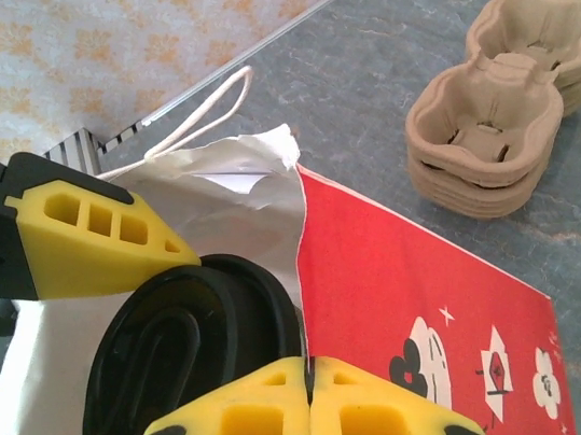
The camera is separated from point 65,72 by 62.2 centimeters.
The range offset of point 84,45 beyond point 411,195 is 17.0 centimeters.
The camera is separated from point 45,206 by 13.7 centimeters.
The distance between the lens and point 300,124 is 53.0 centimeters.
Point 295,22 lies at a distance from point 45,206 of about 56.5 centimeters.
In this image, the depth of point 130,60 is roughly 64.7 centimeters.
